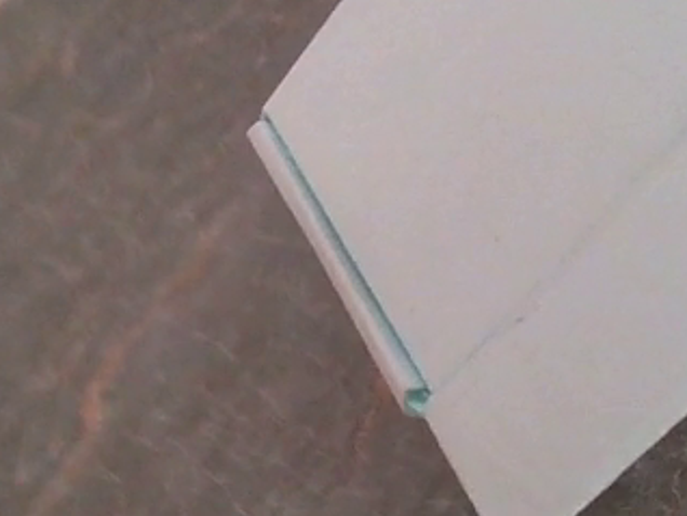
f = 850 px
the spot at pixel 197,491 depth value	28 centimetres
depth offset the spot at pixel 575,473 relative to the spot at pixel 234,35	-26 centimetres
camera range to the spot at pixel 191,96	40 centimetres
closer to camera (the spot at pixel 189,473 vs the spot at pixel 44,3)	The spot at pixel 189,473
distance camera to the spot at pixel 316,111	22 centimetres
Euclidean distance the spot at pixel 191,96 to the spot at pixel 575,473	29 centimetres
